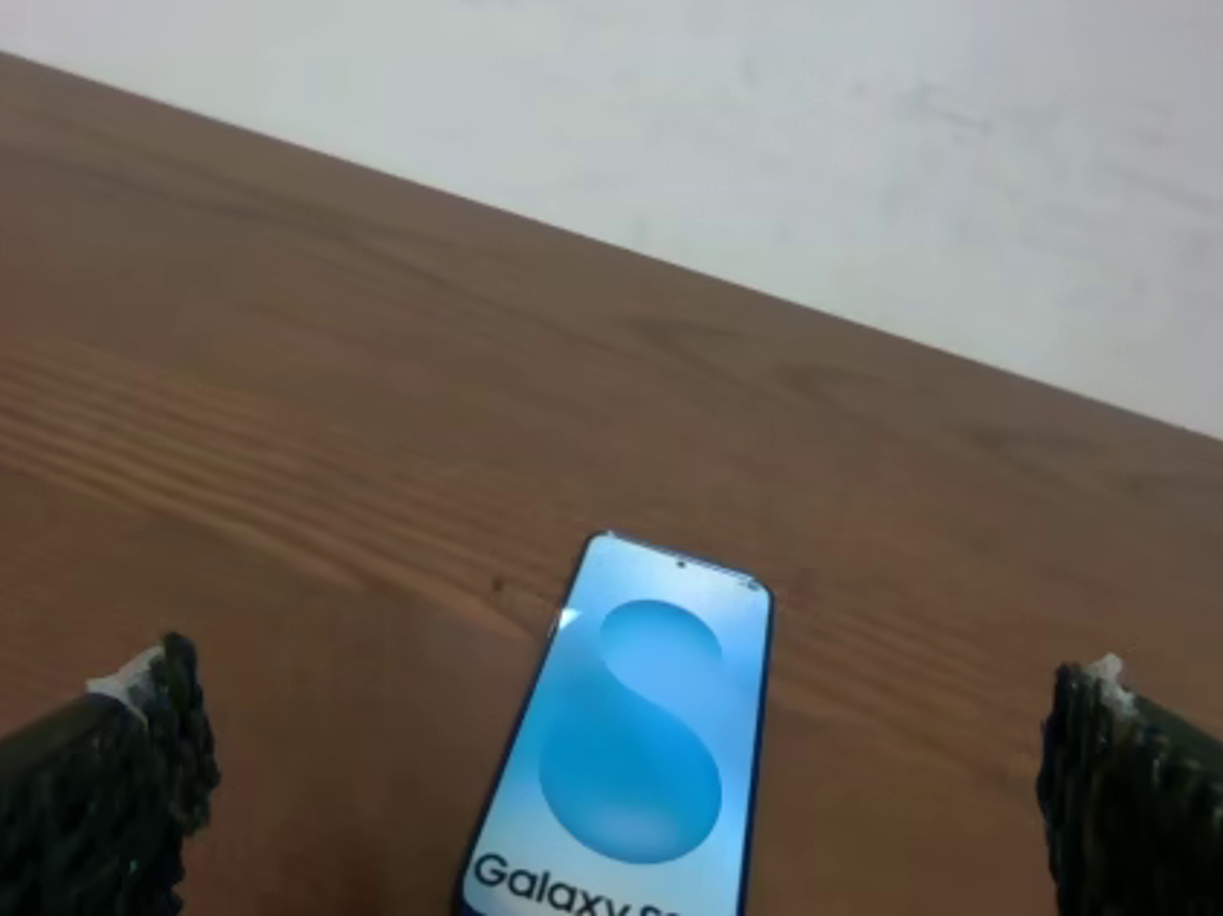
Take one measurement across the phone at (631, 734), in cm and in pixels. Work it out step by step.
Physical size ≈ 7.6 cm
Edges: (517, 722), (757, 749)
Size in the image = √((757 − 517)² + (749 − 722)²) = 242 px
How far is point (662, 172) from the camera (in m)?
0.59
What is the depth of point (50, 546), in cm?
29.9
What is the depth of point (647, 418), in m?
0.46
